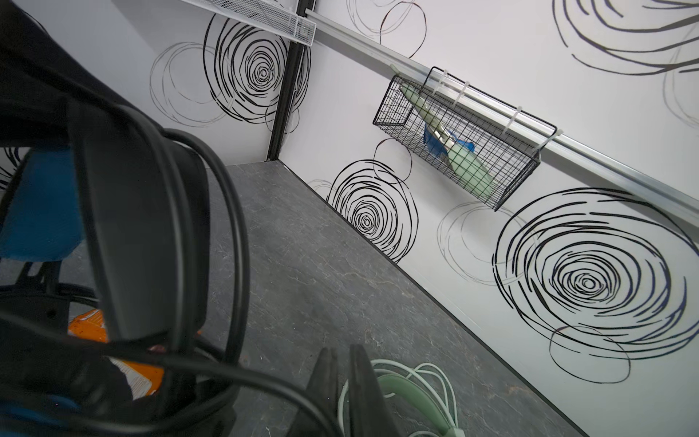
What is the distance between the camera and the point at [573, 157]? around 42.6 cm
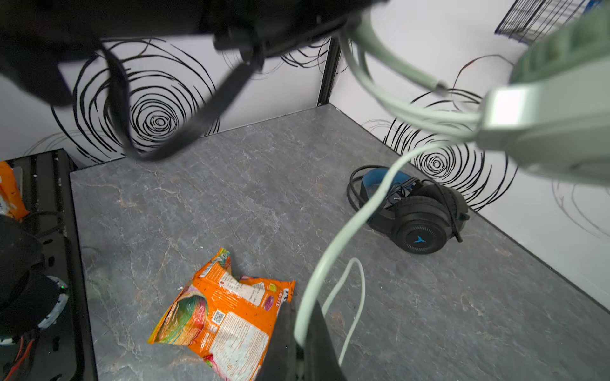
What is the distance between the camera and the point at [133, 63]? around 42.4 cm
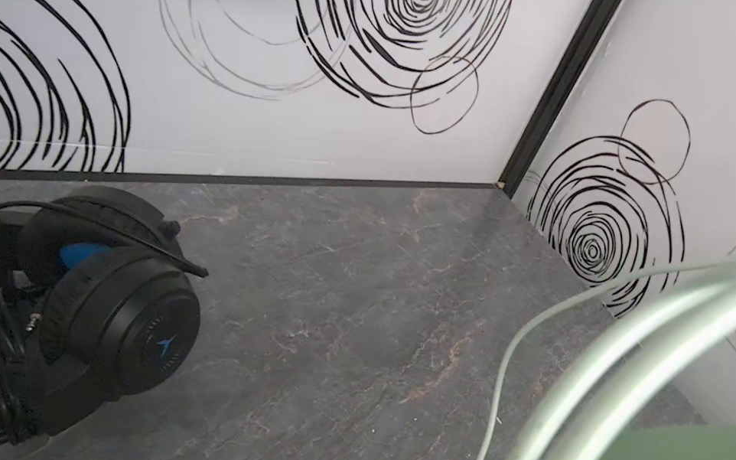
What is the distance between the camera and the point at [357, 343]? around 53.7 cm
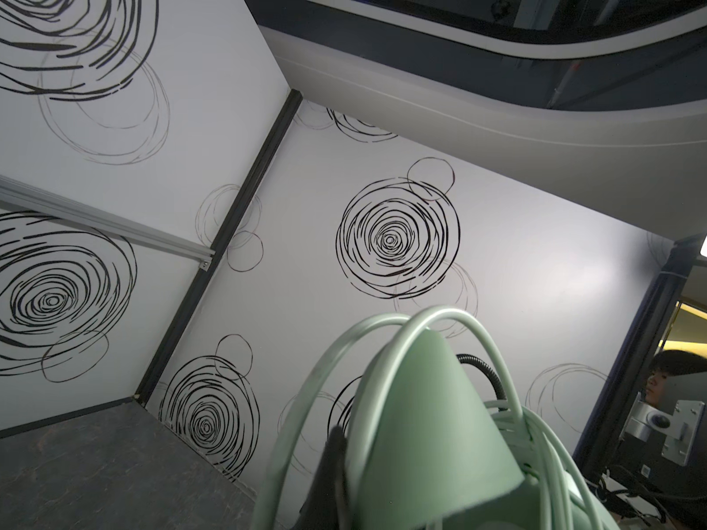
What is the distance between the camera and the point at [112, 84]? around 51.2 cm
